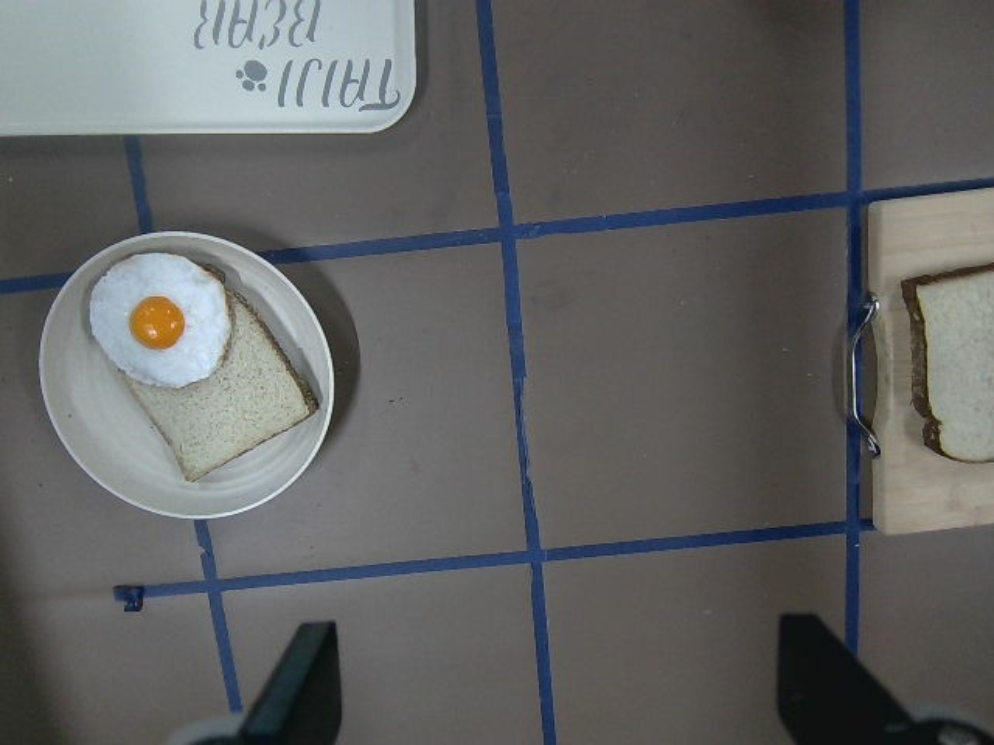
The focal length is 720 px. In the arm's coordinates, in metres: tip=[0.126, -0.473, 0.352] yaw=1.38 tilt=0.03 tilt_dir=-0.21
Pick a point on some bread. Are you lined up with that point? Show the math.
Bread: pixel (951, 303)
Where the gripper would land: (518, 383)
Offset right in the picture ≈ 0.286 m
Offset up in the picture ≈ 0.051 m
Picture right, in the arm's axes = (cos(yaw), sin(yaw)) = (cos(1.38), sin(1.38)) = (0.190, 0.982)
Picture up, in the arm's axes = (-sin(yaw), cos(yaw)) = (-0.982, 0.190)
Move = offset right × picture right + offset up × picture up = 0.286 × (0.190, 0.982) + 0.051 × (-0.982, 0.190) = (0.004, 0.291) m
Target = tip + move = (0.126, -0.473) + (0.004, 0.291) = (0.130, -0.182) m
Distance to move = √(0.004² + 0.291²) = 0.291 m
Lined up (within 0.02 m)? 0.291 ≥ 0.02, so no
